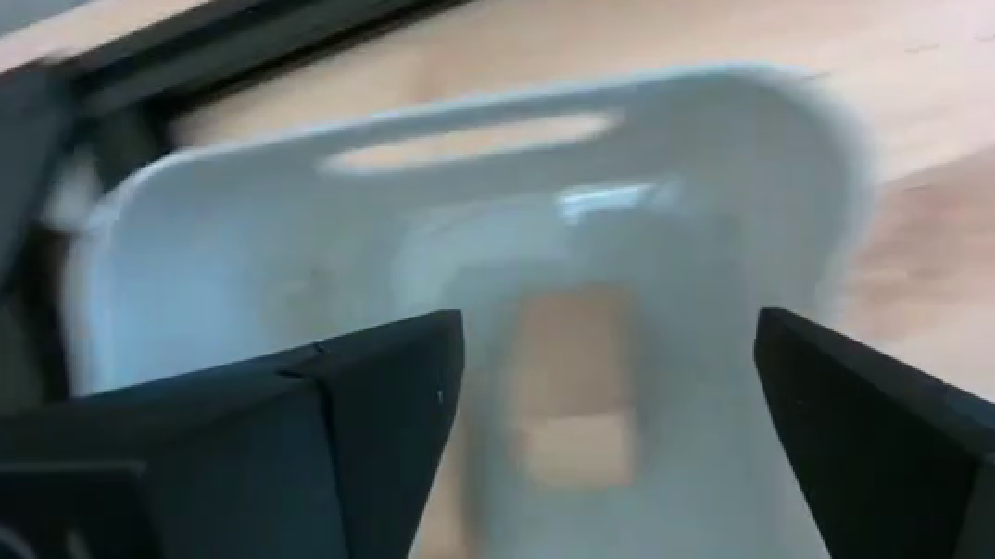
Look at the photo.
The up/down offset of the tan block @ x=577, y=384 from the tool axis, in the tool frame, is 5 cm down.
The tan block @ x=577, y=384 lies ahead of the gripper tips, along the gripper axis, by 5 cm.
